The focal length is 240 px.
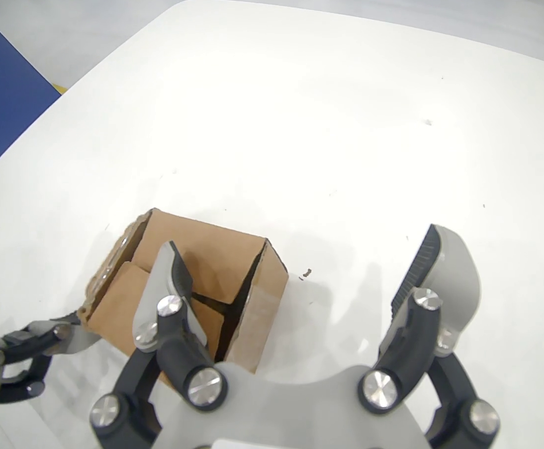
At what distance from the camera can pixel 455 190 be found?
20.6cm

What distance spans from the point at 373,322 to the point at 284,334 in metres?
0.067

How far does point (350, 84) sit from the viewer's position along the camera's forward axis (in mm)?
285

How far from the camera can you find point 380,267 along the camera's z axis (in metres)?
0.189

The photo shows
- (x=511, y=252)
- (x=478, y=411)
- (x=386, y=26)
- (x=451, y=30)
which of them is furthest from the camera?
(x=451, y=30)

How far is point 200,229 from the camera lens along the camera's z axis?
0.137 m

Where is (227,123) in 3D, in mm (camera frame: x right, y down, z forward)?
(-51, -122, 290)

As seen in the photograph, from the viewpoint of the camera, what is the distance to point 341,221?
0.212 meters

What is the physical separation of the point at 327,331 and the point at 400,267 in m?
0.078

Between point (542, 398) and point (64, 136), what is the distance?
564mm

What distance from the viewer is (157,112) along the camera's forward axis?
0.323 metres

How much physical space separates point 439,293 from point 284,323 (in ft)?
0.426

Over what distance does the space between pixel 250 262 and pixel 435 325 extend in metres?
0.082

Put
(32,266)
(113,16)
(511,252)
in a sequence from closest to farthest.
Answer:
(511,252) → (32,266) → (113,16)

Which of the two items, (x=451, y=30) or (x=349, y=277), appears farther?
(x=451, y=30)

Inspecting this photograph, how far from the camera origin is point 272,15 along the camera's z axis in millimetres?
381

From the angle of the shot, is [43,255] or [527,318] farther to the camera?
[43,255]

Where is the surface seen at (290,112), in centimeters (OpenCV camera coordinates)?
(2.5, -13.4, 28.2)

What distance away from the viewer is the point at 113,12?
218.1 centimetres

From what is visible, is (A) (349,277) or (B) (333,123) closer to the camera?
(A) (349,277)

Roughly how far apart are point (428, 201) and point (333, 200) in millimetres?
84

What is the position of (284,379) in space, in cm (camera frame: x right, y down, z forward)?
(1.0, 11.0, 16.7)

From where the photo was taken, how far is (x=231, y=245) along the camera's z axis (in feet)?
0.425
